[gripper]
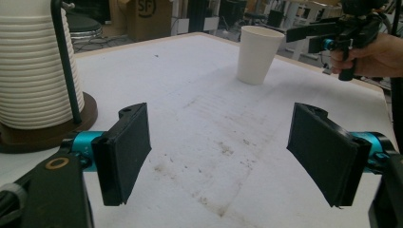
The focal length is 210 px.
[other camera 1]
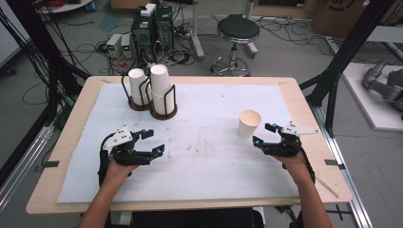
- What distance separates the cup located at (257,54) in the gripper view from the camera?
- 34.9 cm
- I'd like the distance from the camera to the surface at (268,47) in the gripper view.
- 34.1 cm
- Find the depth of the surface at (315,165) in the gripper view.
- 8.6 cm
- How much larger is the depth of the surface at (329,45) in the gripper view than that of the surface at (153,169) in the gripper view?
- 11.9 cm
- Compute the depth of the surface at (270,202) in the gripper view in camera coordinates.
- 18.0 cm
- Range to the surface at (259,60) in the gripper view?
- 35.5 cm
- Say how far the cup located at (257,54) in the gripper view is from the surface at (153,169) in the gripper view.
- 25.9 cm
